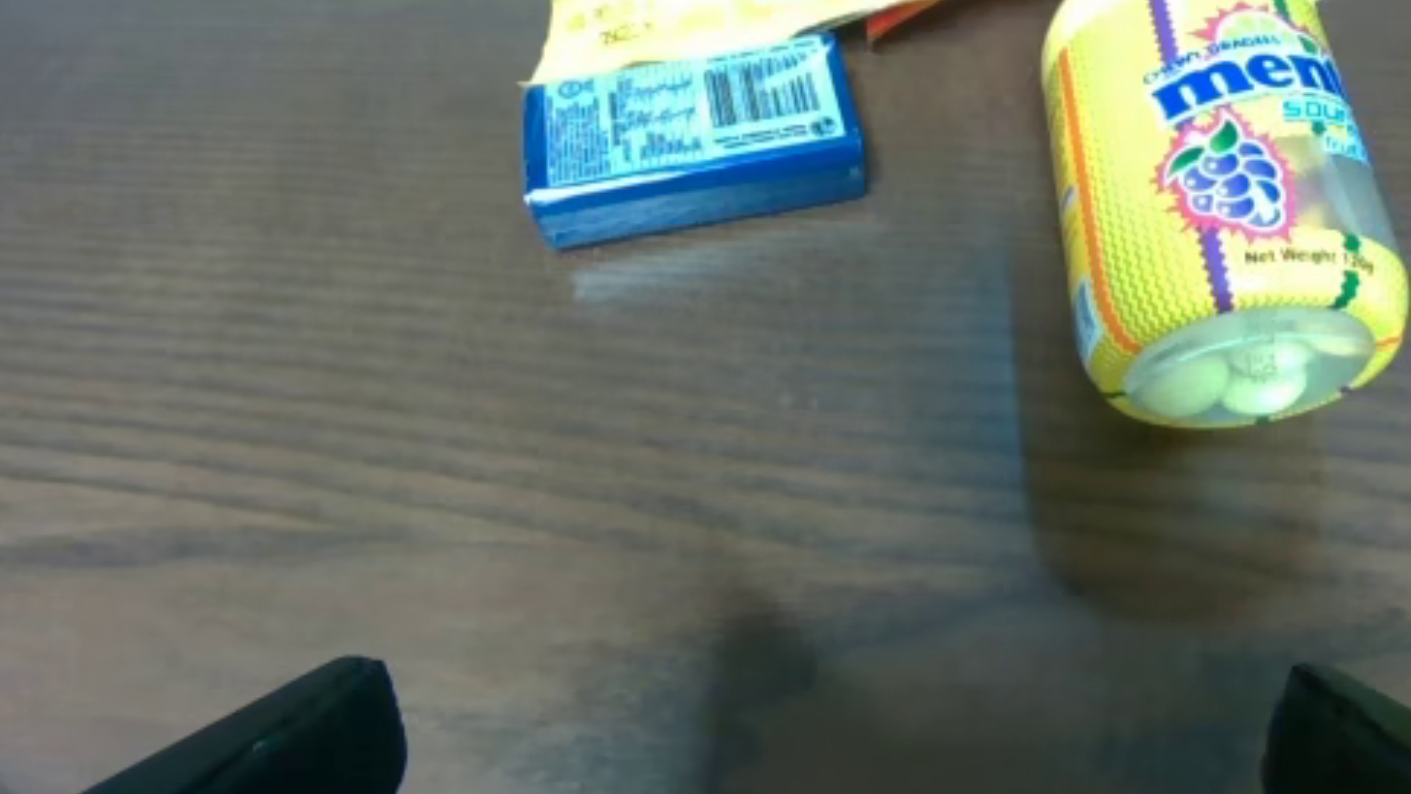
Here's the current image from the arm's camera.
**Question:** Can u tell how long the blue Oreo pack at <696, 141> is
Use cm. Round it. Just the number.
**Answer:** 8

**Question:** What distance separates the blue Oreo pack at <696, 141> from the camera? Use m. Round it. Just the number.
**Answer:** 0.21

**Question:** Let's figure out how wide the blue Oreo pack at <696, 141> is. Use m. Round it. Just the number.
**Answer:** 0.04

